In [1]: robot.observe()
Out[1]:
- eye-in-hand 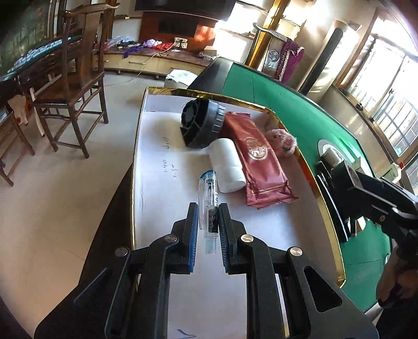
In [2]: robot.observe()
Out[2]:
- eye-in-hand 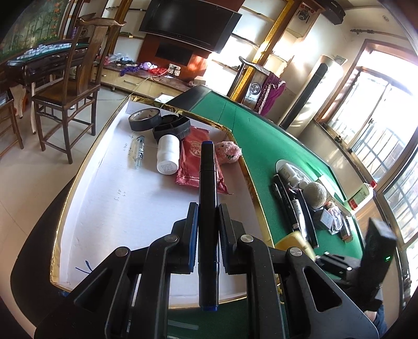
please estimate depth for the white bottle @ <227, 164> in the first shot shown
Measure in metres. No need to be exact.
It's 0.17 m away.
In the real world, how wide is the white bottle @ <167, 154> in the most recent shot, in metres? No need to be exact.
Close to 0.03 m.
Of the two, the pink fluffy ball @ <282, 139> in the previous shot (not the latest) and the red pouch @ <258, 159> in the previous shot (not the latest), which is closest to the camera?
The red pouch, I think.
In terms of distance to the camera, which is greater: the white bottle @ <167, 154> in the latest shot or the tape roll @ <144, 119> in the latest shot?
The tape roll, by depth.
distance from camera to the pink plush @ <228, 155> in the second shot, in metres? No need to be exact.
The camera is 0.29 m from the pink plush @ <228, 155> in the second shot.
